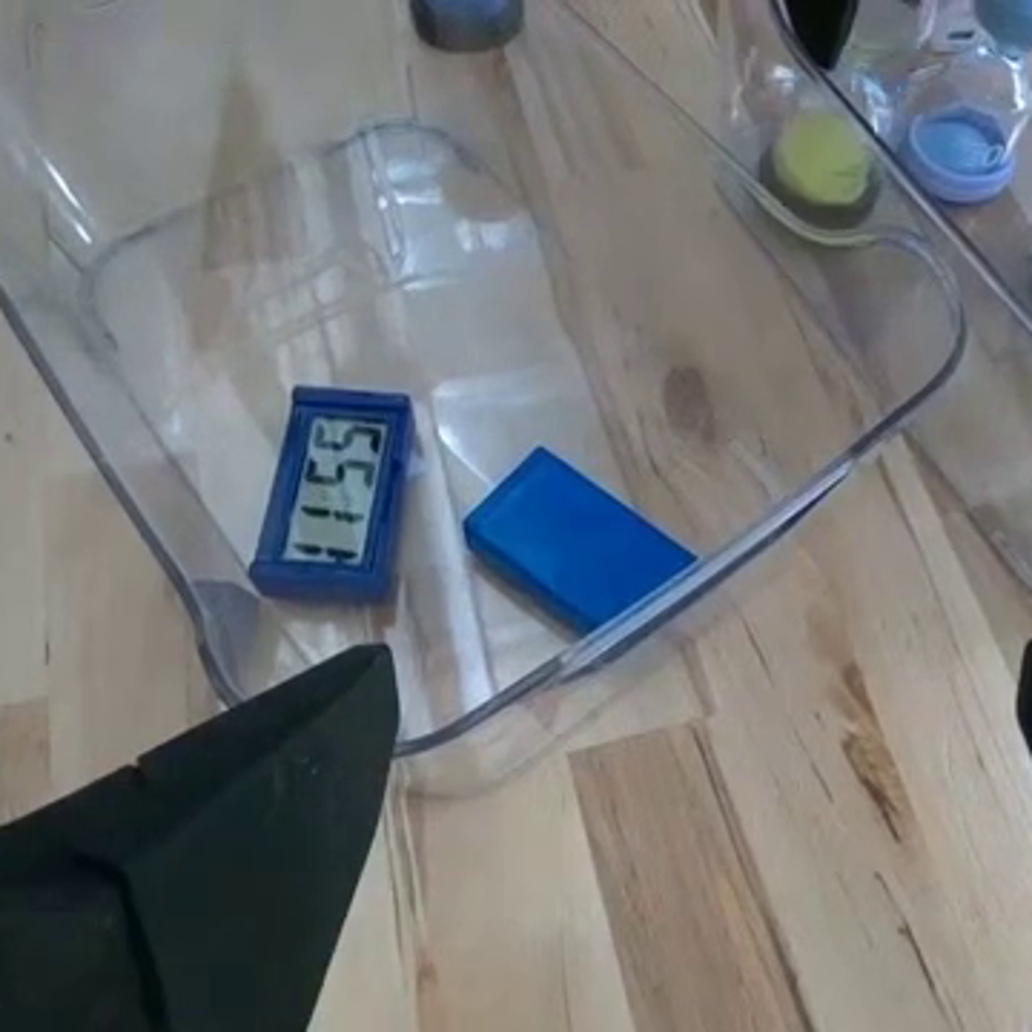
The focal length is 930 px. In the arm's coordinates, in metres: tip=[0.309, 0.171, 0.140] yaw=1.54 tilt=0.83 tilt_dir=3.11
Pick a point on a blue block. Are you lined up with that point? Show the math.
Blue block: at (554, 534)
Spot straight below the gripper: (678, 851)
Error right in the image: about -0.034 m
Error up in the image: about 0.081 m
Image right, in the arm's axes = (cos(yaw), sin(yaw)) = (cos(1.54), sin(1.54)) = (0.031, 1.000)
Image up, in the arm's axes = (-sin(yaw), cos(yaw)) = (-1.000, 0.031)
Move = error right * image right + error up * image up = -0.034 * (0.031, 1.000) + 0.081 * (-1.000, 0.031) = (-0.082, -0.031) m
Goal = tip + move = (0.309, 0.171) + (-0.082, -0.031) = (0.227, 0.140) m
Distance to move = sqrt((-0.082)^2 + (-0.031)^2) = 0.088 m
Lined up (within 0.02 m)? 0.088 >= 0.02, so no
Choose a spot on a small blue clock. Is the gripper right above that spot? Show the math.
Small blue clock: at (325, 554)
Spot straight below the gripper: (678, 851)
Error right in the image: about -0.096 m
Error up in the image: about 0.073 m
Image right, in the arm's axes = (cos(yaw), sin(yaw)) = (cos(1.54), sin(1.54)) = (0.031, 1.000)
Image up, in the arm's axes = (-sin(yaw), cos(yaw)) = (-1.000, 0.031)
Move = error right * image right + error up * image up = -0.096 * (0.031, 1.000) + 0.073 * (-1.000, 0.031) = (-0.076, -0.094) m
Goal = tip + move = (0.309, 0.171) + (-0.076, -0.094) = (0.233, 0.077) m
Distance to move = sqrt((-0.076)^2 + (-0.094)^2) = 0.121 m
Lined up (within 0.02 m)? 0.121 >= 0.02, so no
